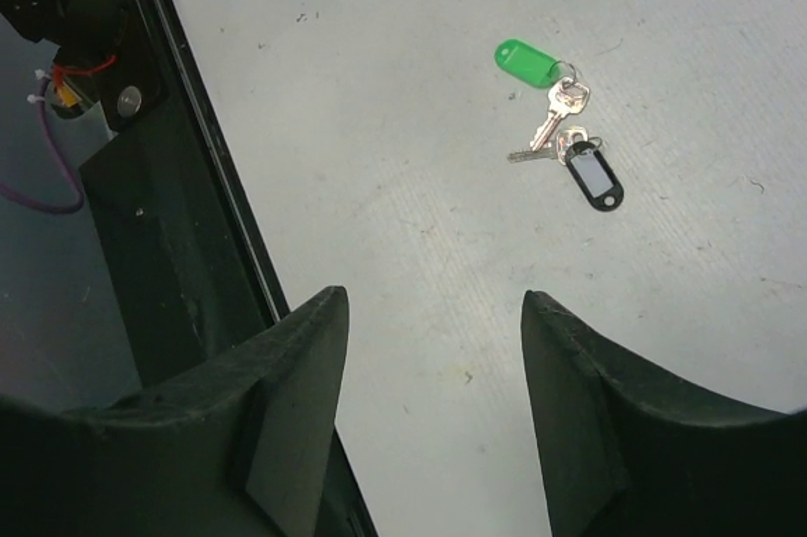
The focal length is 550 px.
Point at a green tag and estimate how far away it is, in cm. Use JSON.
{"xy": [518, 58], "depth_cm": 37.5}
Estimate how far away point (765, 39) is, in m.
0.32
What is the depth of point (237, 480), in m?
0.07
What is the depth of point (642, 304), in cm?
32.7
